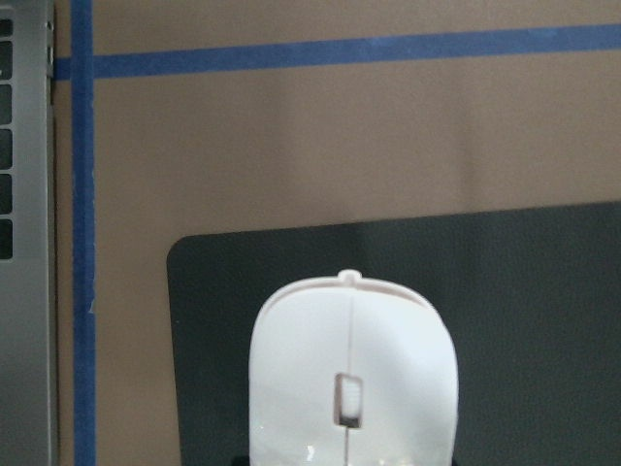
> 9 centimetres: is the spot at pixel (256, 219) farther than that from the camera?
yes
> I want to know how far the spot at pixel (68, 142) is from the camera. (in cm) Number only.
19.1
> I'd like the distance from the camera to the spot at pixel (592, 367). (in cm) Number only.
17.1
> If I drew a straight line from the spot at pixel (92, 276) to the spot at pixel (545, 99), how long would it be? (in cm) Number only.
19.7
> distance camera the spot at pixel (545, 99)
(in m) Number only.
0.175
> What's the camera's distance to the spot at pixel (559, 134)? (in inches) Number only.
6.9
